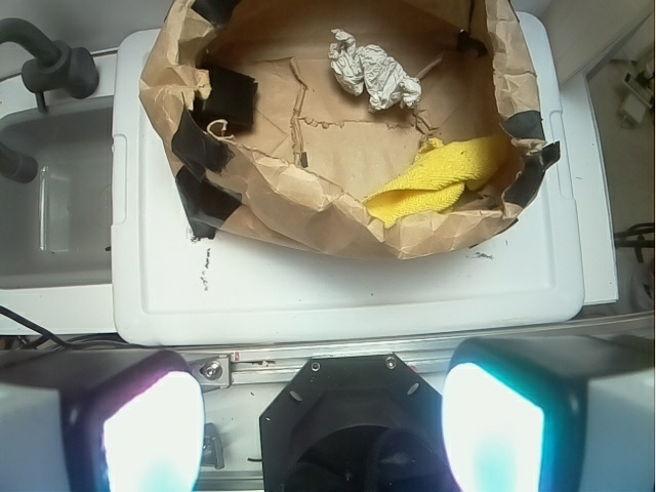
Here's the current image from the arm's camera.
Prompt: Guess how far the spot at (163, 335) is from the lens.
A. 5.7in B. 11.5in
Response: B. 11.5in

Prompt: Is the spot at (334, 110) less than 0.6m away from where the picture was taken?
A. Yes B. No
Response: A. Yes

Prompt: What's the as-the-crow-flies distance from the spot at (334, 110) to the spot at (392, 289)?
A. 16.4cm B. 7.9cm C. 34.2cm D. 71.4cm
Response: A. 16.4cm

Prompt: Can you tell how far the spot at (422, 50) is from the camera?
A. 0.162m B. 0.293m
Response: B. 0.293m

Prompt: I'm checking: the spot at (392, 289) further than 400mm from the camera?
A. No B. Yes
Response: A. No

